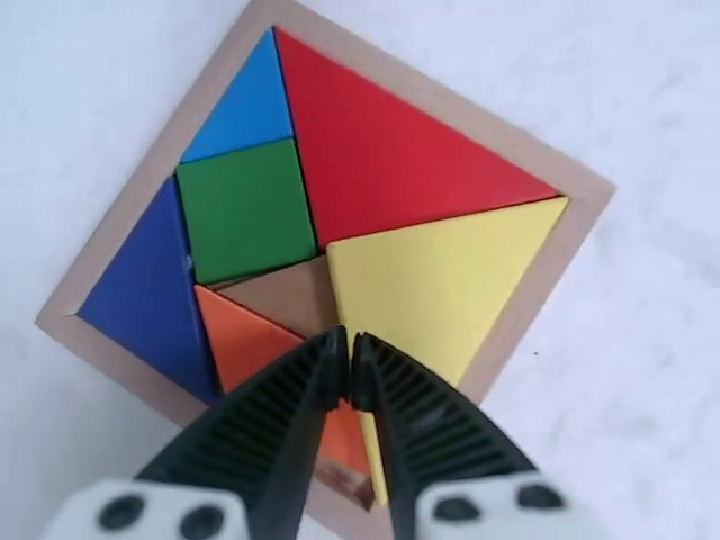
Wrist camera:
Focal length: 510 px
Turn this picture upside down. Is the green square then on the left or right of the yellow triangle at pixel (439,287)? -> right
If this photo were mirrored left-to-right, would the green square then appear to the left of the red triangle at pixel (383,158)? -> no
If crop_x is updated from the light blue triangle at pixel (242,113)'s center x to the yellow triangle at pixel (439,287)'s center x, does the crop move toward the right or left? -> right
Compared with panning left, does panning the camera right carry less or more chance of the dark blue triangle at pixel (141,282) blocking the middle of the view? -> less
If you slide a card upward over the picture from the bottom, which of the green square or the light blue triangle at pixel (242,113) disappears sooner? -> the green square
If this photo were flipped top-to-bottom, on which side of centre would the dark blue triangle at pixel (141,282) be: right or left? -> left
